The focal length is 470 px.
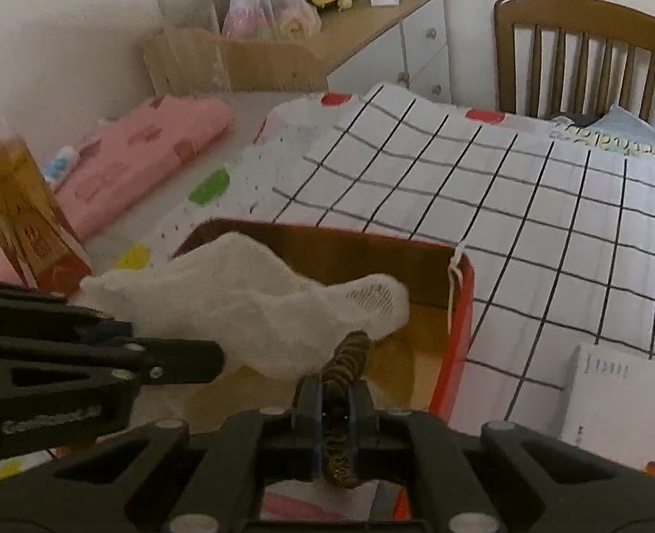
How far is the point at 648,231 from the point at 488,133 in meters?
0.195

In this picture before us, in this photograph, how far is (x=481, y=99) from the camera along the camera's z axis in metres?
1.122

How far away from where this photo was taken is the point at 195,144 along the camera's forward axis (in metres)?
0.513

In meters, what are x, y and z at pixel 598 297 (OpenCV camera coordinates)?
(0.184, 0.020, 0.284)

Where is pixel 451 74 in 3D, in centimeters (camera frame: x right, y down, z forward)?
(31.4, -49.2, 111.8)

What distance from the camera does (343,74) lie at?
0.643m

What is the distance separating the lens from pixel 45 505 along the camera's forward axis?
54 mm

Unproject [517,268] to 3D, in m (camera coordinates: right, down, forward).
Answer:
(0.134, 0.001, 0.318)

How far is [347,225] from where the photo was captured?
38.3 centimetres

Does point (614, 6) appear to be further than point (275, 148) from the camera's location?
Yes

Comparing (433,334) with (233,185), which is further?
(233,185)

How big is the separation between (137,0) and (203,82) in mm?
236

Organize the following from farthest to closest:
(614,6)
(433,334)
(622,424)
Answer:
(614,6) → (433,334) → (622,424)

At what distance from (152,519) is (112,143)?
2.082 ft

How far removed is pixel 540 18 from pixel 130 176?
0.869 m

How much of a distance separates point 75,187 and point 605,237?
1.864 feet

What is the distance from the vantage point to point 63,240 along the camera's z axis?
1.191 feet

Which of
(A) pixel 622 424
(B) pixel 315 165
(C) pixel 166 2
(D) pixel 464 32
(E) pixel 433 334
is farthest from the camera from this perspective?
(D) pixel 464 32

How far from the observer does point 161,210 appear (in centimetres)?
45.5

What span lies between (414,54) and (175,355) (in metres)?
0.857

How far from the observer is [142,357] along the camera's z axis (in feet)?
0.528

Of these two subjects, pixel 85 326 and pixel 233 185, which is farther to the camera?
pixel 233 185

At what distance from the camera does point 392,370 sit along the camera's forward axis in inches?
10.78
